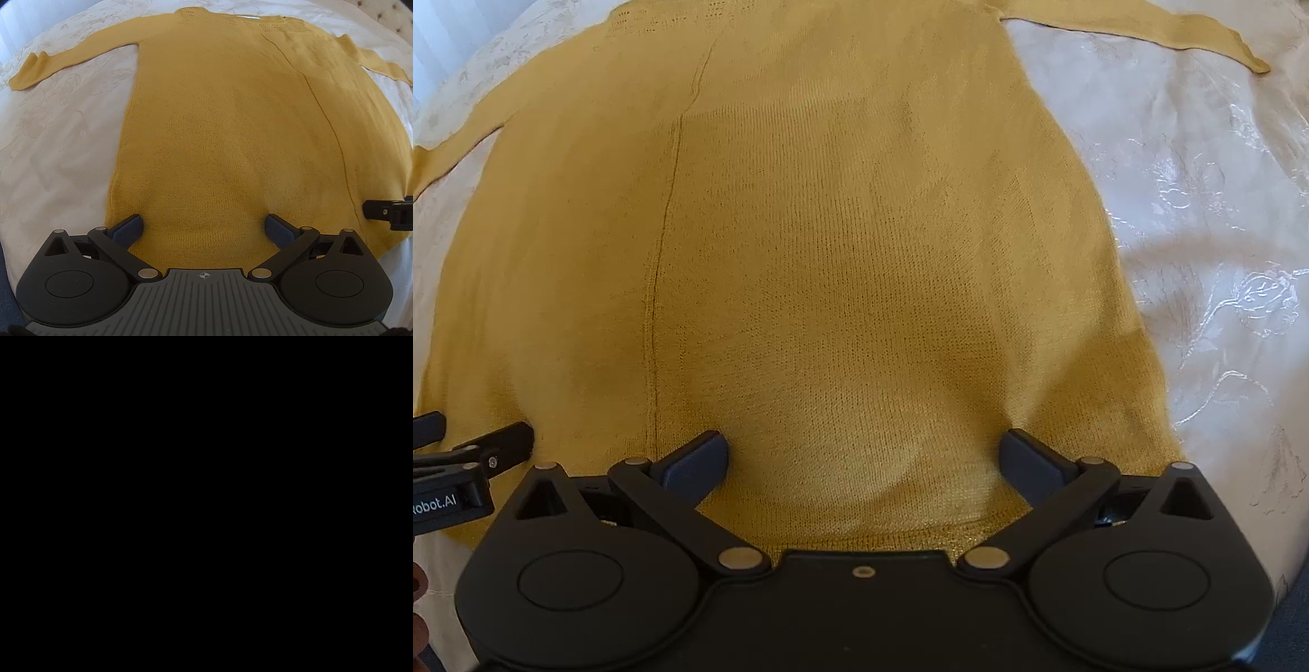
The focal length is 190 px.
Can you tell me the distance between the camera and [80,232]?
4.98 inches

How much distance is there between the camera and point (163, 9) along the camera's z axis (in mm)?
320

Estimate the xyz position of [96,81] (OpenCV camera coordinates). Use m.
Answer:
(-0.140, -0.117, 0.201)

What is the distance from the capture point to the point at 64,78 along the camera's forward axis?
214mm

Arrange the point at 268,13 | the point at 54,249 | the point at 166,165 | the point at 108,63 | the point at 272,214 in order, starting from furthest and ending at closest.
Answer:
the point at 268,13
the point at 108,63
the point at 166,165
the point at 272,214
the point at 54,249

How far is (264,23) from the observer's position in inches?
11.32

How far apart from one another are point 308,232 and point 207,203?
2.78 inches

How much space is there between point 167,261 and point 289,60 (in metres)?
0.281

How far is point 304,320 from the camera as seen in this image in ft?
0.119

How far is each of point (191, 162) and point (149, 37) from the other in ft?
0.792

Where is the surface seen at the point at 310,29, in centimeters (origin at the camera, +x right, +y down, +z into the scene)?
(24.6, -33.0, 29.9)

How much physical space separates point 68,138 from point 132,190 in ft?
0.343

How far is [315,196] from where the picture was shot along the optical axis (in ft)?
0.436

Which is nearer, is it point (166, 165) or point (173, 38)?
point (166, 165)

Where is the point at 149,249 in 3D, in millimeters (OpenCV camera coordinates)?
(-38, 54, 123)

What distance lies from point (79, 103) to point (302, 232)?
25.2 cm

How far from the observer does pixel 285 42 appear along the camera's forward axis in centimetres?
25.0

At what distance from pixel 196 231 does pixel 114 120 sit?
132 millimetres

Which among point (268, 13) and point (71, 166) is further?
point (268, 13)

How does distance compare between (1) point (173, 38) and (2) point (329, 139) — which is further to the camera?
(1) point (173, 38)

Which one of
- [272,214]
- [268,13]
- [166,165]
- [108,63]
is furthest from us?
[268,13]

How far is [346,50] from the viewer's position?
10.96 inches

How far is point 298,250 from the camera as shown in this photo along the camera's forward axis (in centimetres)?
7.3
